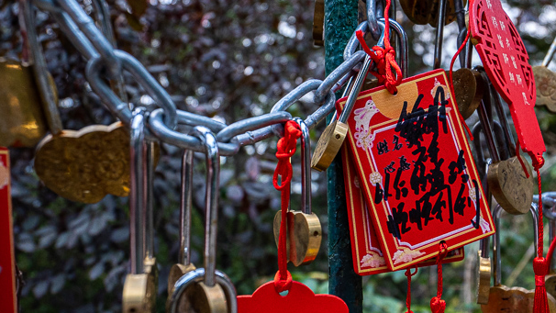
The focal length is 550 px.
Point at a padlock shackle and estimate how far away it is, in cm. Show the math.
Position in the image: (137, 192)
Edge pixels: (137, 273), (139, 107)
Span in pixels = √((139 − 137)² + (273 − 107)²) = 166 px
Physical span ≈ 6.7 cm
Depth = focal length × physical span / span in pixels = 550 × 6.7 / 166 = 22.2 cm
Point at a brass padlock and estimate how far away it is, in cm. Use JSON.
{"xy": [140, 246], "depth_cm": 21.9}
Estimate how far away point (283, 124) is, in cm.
27.4
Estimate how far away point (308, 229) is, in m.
0.269
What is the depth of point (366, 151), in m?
0.313
